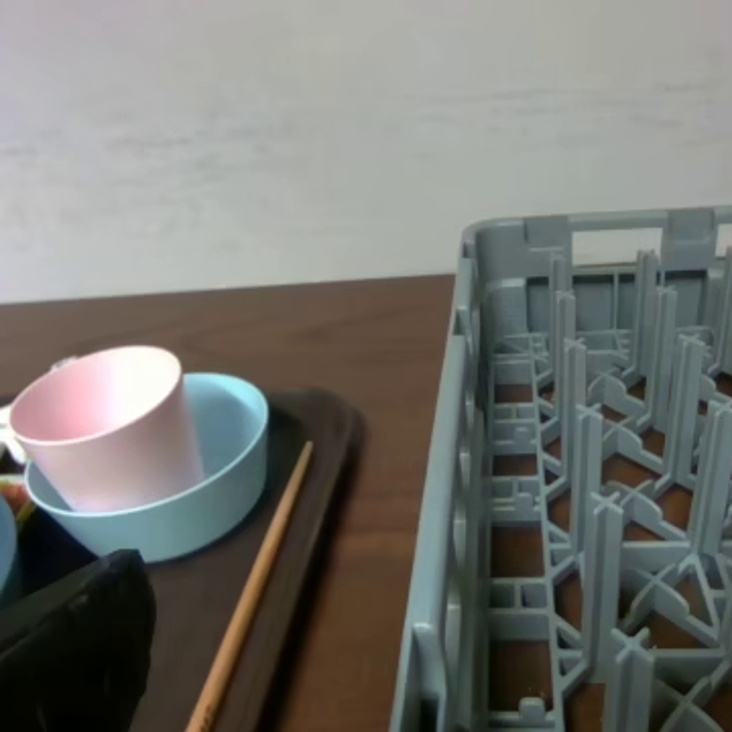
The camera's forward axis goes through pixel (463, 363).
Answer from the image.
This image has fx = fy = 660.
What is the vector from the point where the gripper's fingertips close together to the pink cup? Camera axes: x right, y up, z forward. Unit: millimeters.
[-149, 5, 183]
